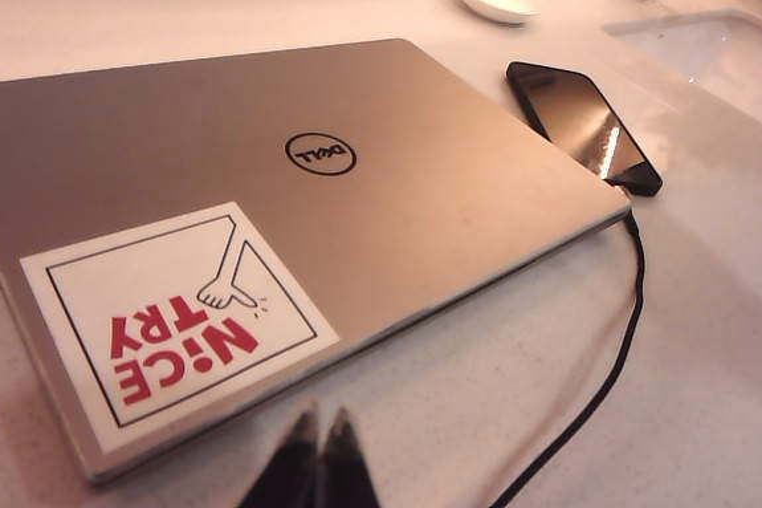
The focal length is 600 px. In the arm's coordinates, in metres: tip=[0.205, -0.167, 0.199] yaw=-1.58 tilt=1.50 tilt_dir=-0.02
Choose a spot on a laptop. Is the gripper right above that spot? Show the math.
Laptop: at (204, 228)
Spot straight below the gripper: below the image
Gap right in the image ≈ -0.055 m
Gap up in the image ≈ 0.156 m
Image right, in the arm's axes = (cos(yaw), sin(yaw)) = (cos(-1.58), sin(-1.58)) = (-0.009, -1.000)
Image up, in the arm's axes = (-sin(yaw), cos(yaw)) = (1.000, -0.009)
Move = gap right × image right + gap up × image up = -0.055 × (-0.009, -1.000) + 0.156 × (1.000, -0.009) = (0.156, 0.054) m
New position = tip + move = (0.205, -0.167) + (0.156, 0.054) = (0.361, -0.113) m
Length of the move = √(0.156² + 0.054²) = 0.165 m
Lined up (within 0.02 m)? 0.165 ≥ 0.02, so no
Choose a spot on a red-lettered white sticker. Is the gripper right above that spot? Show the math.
Red-lettered white sticker: at (175, 312)
Spot straight below the gripper: below the image
Gap right in the image ≈ -0.054 m
Gap up in the image ≈ 0.109 m
Image right, in the arm's axes = (cos(yaw), sin(yaw)) = (cos(-1.58), sin(-1.58)) = (-0.009, -1.000)
Image up, in the arm's axes = (-sin(yaw), cos(yaw)) = (1.000, -0.009)
Move = gap right × image right + gap up × image up = -0.054 × (-0.009, -1.000) + 0.109 × (1.000, -0.009) = (0.109, 0.053) m
New position = tip + move = (0.205, -0.167) + (0.109, 0.053) = (0.314, -0.114) m
Length of the move = √(0.109² + 0.053²) = 0.121 m
Lined up (within 0.02 m)? 0.121 ≥ 0.02, so no
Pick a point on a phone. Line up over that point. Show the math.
Phone: at (563, 104)
Spot straight below the gripper: below the image
Gap right in the image ≈ 0.175 m
Gap up in the image ≈ 0.396 m
Image right, in the arm's axes = (cos(yaw), sin(yaw)) = (cos(-1.58), sin(-1.58)) = (-0.009, -1.000)
Image up, in the arm's axes = (-sin(yaw), cos(yaw)) = (1.000, -0.009)
Move = gap right × image right + gap up × image up = 0.175 × (-0.009, -1.000) + 0.396 × (1.000, -0.009) = (0.394, -0.179) m
New position = tip + move = (0.205, -0.167) + (0.394, -0.179) = (0.599, -0.346) m
Length of the move = √(0.394² + (-0.179)²) = 0.433 m
Lined up already (within 0.02 m)? 0.433 ≥ 0.02, so no
